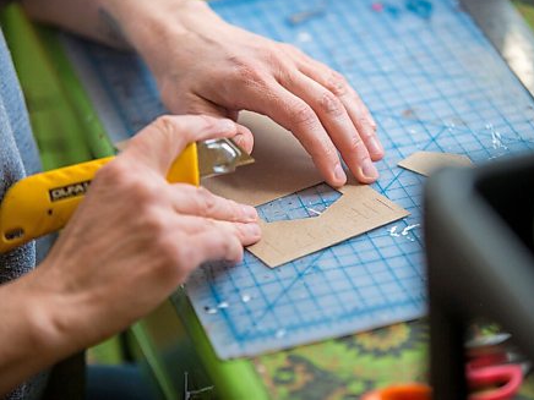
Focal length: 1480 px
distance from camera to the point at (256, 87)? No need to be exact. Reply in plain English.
From the lens, the point at (256, 87) is about 38 inches away.
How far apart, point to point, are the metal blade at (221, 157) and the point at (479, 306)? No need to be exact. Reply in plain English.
The vector from the metal blade at (221, 157) to the point at (479, 306) has a length of 12 inches.
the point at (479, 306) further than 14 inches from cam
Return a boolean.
True
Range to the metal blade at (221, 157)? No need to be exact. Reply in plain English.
The distance from the camera to the metal blade at (221, 157) comes out to 36 inches.
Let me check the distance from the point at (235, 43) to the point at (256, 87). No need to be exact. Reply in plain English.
The Euclidean distance from the point at (235, 43) to the point at (256, 87) measures 2 inches.
